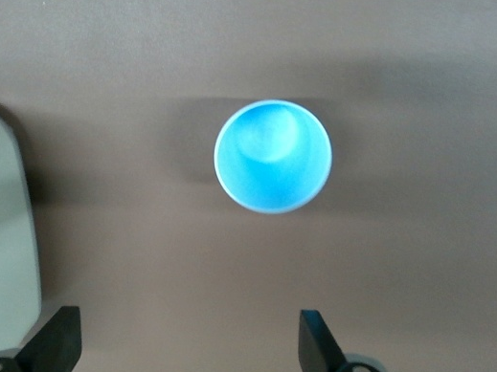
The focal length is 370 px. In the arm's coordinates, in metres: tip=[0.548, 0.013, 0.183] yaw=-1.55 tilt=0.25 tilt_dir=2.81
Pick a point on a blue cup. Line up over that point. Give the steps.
Blue cup: pixel (273, 149)
Going straight down, the gripper lands at: (220, 190)
Gap right in the picture ≈ 0.048 m
Gap up in the picture ≈ 0.040 m
Picture right, in the arm's axes = (cos(yaw), sin(yaw)) = (cos(-1.55), sin(-1.55)) = (0.021, -1.000)
Picture up, in the arm's axes = (-sin(yaw), cos(yaw)) = (1.000, 0.021)
Move = gap right × picture right + gap up × picture up = 0.048 × (0.021, -1.000) + 0.040 × (1.000, 0.021) = (0.041, -0.047) m
New position = tip + move = (0.548, 0.013) + (0.041, -0.047) = (0.589, -0.034) m
Length of the move = √(0.041² + (-0.047)²) = 0.062 m
Lined up before moving (within 0.02 m)? 0.062 ≥ 0.02, so no
